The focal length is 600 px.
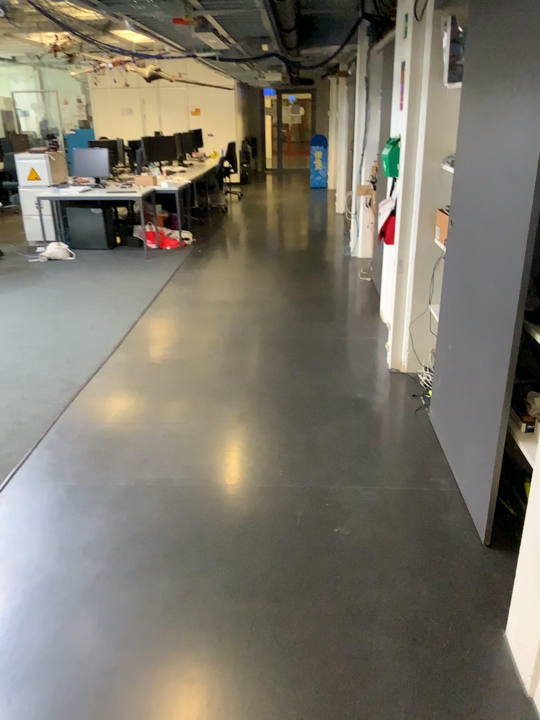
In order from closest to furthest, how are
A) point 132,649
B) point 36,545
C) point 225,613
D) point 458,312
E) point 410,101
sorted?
point 132,649 → point 225,613 → point 36,545 → point 458,312 → point 410,101

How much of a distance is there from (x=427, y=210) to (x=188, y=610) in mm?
2262

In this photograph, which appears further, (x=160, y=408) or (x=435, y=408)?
(x=160, y=408)

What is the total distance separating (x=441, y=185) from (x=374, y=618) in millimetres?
1973

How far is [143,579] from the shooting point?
2143 millimetres

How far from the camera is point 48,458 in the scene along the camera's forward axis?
2896 mm

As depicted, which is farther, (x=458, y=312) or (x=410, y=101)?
(x=410, y=101)

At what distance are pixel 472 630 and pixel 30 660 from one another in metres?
1.38

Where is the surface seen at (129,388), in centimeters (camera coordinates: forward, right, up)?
(366, -85, -22)

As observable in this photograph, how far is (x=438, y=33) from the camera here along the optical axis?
2.85 metres

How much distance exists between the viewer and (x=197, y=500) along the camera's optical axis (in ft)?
8.46

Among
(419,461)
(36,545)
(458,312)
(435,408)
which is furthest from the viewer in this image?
(435,408)

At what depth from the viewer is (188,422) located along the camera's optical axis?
3.25 m

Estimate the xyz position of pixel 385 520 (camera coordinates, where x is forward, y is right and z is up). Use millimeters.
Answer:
(2420, 470, -679)

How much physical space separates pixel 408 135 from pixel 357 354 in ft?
4.69

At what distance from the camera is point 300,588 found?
6.89 feet

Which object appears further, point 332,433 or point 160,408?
point 160,408

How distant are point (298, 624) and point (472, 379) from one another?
3.61ft

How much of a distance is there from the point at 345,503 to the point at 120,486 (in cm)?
100

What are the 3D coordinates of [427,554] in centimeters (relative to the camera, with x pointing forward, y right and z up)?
(223, 59, -75)

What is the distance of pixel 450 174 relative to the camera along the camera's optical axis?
2666 mm

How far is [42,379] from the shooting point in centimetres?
377

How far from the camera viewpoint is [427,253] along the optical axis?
127 inches
